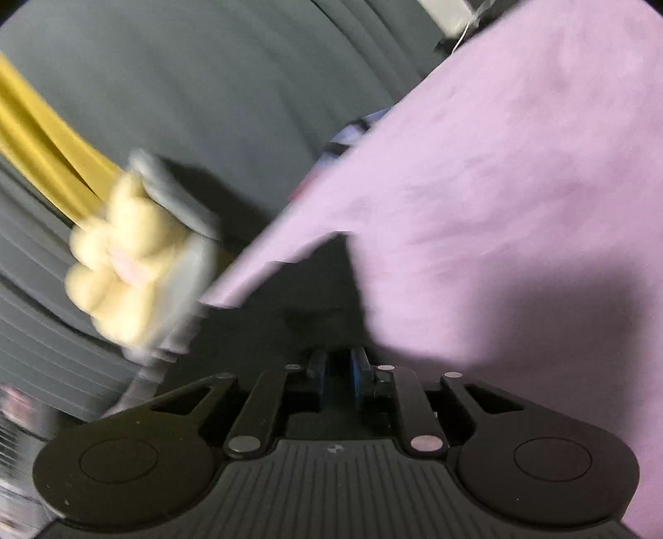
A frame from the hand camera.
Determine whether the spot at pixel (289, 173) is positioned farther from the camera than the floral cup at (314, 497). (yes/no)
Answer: I can't answer that: there isn't a floral cup in the photo.
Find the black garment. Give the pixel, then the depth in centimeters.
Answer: (306, 307), 18.8 centimetres
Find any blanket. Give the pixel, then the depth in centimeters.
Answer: (517, 186), 15.8 centimetres
